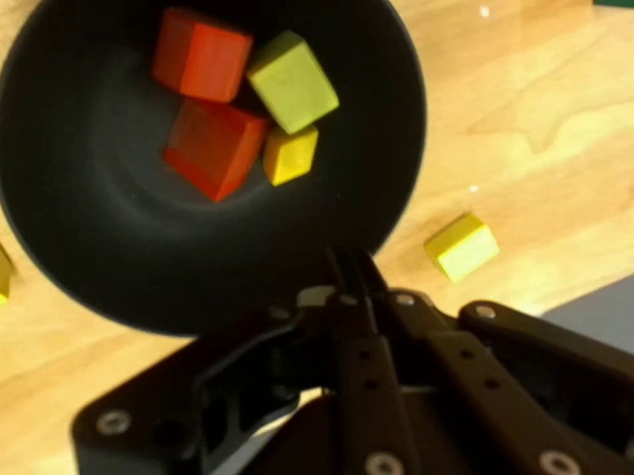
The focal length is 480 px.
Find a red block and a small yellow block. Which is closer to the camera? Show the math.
Red block: at (212, 59), depth ≈ 19.6 cm
Small yellow block: at (290, 156), depth ≈ 24.3 cm
Compare the depths: 19.6 < 24.3
Closer to the camera: red block
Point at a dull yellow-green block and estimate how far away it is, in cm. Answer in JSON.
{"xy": [298, 85], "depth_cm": 21.3}
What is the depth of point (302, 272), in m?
0.243
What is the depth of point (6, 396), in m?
0.304
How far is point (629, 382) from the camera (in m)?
0.096
